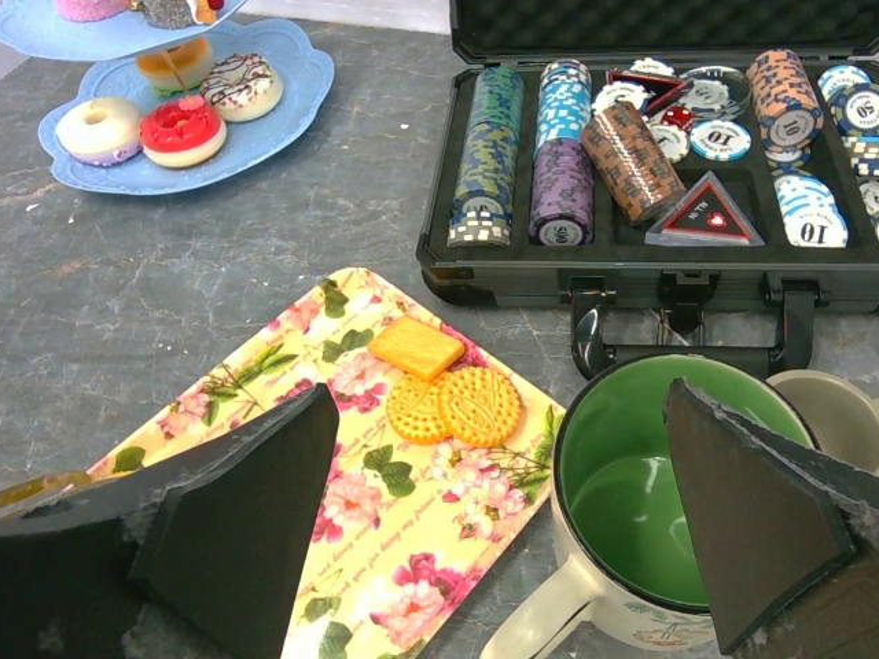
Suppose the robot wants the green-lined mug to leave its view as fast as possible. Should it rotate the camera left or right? Left
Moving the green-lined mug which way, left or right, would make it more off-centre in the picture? Right
